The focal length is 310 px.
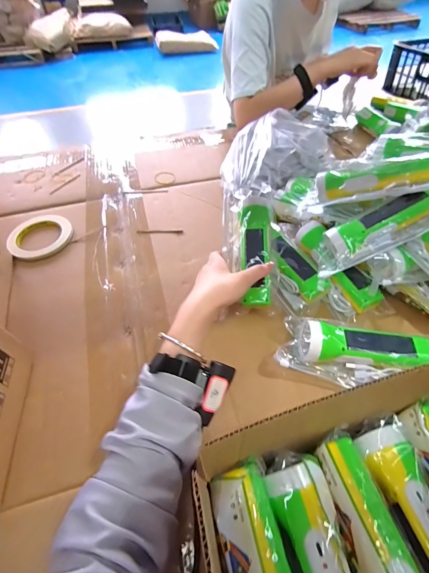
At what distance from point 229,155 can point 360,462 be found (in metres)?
0.61

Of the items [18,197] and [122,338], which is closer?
[122,338]

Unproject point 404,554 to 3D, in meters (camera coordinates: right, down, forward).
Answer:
(0.131, 0.185, 0.212)

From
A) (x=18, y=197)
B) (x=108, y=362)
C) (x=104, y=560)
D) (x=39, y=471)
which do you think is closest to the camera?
(x=104, y=560)

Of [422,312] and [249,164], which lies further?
[249,164]

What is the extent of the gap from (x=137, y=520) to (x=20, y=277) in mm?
434

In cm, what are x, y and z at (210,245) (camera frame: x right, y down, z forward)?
(-0.7, -7.5, 55.8)

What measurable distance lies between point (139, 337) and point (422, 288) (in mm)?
414

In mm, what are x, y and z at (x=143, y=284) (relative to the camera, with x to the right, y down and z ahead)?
(-115, -5, 504)

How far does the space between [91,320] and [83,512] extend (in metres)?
0.26

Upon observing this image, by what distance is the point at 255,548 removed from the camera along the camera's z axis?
0.699ft

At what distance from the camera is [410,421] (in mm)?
263

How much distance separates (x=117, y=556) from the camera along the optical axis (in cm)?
24.5

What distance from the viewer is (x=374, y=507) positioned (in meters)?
0.23

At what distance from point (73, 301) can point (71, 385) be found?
0.14 metres

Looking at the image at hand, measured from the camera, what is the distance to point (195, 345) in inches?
13.64

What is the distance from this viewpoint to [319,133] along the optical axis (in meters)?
0.59

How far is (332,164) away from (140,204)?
1.311 ft

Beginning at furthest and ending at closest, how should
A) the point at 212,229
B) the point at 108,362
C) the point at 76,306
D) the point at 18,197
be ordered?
1. the point at 18,197
2. the point at 212,229
3. the point at 76,306
4. the point at 108,362

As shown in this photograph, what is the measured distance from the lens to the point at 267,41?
0.76 m

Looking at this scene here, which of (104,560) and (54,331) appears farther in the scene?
(54,331)

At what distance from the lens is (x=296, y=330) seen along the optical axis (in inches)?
16.88

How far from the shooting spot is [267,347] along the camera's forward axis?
0.43 m
